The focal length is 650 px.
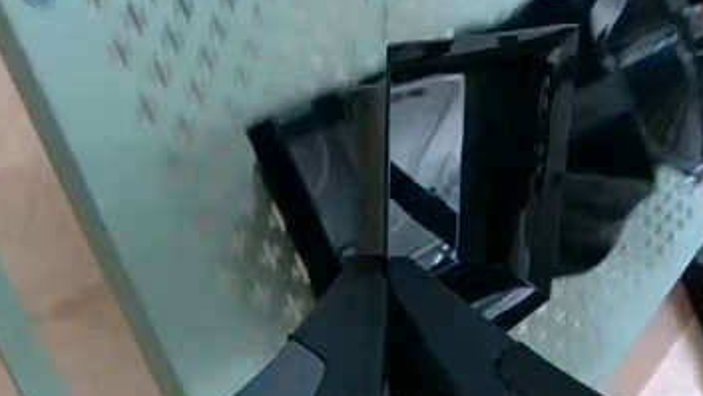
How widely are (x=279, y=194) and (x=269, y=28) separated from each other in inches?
2.14

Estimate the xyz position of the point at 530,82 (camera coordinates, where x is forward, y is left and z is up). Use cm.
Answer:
(19.5, -5.4, 3.5)

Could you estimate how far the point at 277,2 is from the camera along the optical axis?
199mm

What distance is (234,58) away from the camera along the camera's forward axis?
184 mm

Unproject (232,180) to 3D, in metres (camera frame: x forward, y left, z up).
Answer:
(0.175, 0.033, 0.005)

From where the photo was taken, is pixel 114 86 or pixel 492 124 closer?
pixel 114 86

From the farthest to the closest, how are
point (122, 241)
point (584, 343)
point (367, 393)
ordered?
1. point (584, 343)
2. point (122, 241)
3. point (367, 393)

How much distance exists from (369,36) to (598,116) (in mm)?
95

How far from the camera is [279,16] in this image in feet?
0.651

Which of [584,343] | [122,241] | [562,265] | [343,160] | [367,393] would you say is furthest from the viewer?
[584,343]

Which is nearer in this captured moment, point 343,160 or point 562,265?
point 343,160

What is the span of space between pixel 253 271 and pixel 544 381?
0.381 ft

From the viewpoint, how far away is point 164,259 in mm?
158

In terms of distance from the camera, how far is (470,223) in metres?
0.191

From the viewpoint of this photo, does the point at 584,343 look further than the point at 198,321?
Yes

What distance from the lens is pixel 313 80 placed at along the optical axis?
0.203 meters

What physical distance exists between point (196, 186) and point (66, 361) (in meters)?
0.156

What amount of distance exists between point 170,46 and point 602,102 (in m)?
0.166

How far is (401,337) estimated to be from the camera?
87 millimetres

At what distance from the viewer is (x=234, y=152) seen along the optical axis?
17.8cm

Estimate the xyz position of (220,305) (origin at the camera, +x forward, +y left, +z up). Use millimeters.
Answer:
(165, 34, -27)

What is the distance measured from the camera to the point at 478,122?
19.6cm

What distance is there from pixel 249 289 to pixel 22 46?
81 millimetres
